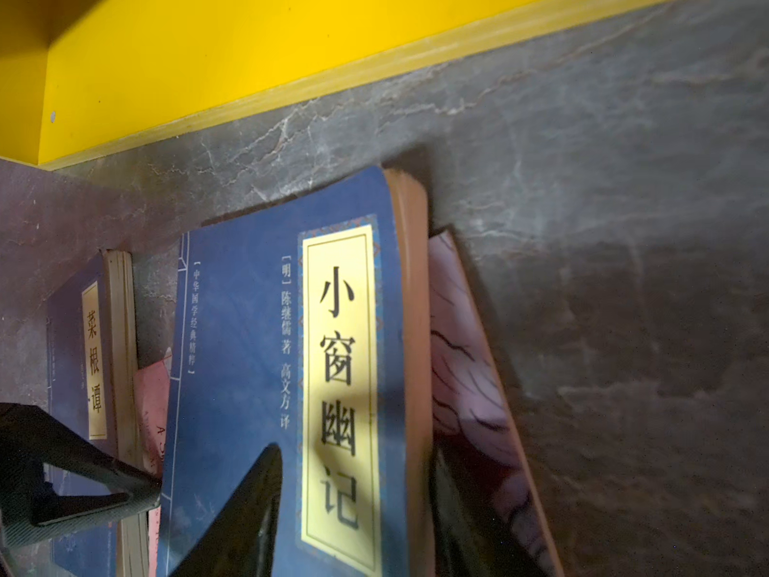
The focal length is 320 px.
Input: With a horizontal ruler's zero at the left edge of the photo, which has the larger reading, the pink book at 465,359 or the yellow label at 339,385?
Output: The pink book.
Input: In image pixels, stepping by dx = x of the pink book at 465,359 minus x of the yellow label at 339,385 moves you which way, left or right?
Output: Right.
